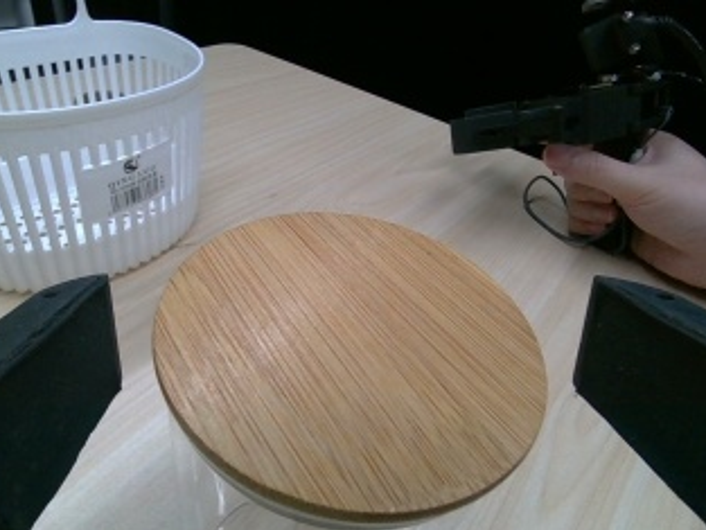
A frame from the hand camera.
[request] Jaw opening for the round bamboo lid located at x=323, y=296?
[reply] 0.065 m
[request] Figure out whether the white slatted basket located at x=32, y=170 or the round bamboo lid located at x=323, y=296 is nearer the camera.
[reply] the round bamboo lid
